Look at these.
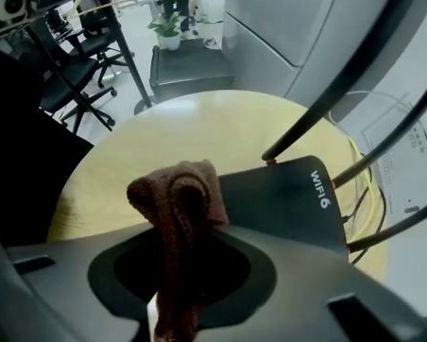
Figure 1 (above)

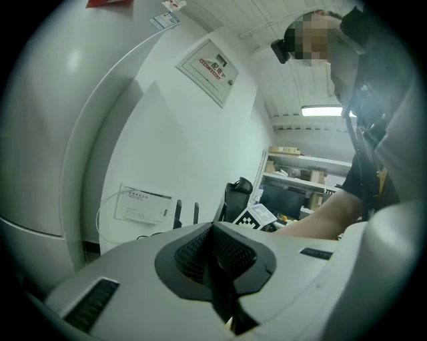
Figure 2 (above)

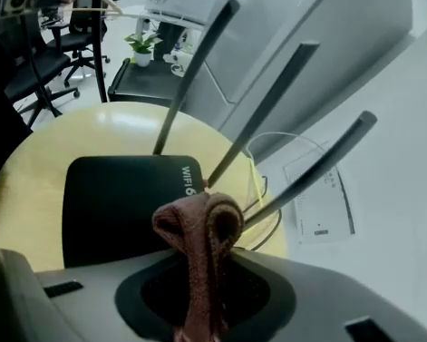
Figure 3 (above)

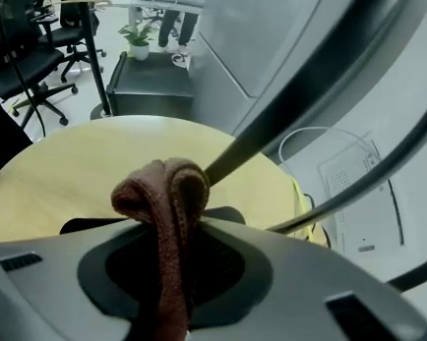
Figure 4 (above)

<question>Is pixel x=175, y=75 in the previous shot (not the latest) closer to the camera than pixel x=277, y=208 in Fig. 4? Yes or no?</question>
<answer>No.</answer>
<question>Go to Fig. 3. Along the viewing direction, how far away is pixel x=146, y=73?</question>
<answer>627 mm.</answer>
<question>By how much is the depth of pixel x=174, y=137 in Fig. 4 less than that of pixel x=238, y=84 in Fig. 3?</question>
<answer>163 mm.</answer>
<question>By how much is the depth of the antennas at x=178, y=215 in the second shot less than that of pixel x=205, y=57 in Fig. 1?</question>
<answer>396 mm.</answer>
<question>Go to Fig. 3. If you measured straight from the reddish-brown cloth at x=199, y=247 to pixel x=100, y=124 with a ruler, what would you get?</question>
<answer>265 mm.</answer>
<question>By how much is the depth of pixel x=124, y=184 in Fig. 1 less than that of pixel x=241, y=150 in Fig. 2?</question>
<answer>1220 mm.</answer>
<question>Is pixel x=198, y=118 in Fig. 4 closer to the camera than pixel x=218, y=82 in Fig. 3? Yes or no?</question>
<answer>No.</answer>
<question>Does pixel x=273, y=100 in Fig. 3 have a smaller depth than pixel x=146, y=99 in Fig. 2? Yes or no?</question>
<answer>Yes.</answer>
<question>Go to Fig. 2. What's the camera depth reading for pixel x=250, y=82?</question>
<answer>977 mm.</answer>
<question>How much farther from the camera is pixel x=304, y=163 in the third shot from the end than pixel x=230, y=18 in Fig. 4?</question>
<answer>1173 mm.</answer>
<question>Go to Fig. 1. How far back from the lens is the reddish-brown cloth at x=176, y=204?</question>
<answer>86 mm.</answer>
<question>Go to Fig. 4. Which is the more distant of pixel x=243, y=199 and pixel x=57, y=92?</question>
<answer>Pixel x=57, y=92.</answer>
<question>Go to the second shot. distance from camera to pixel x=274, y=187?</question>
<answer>1405 mm.</answer>
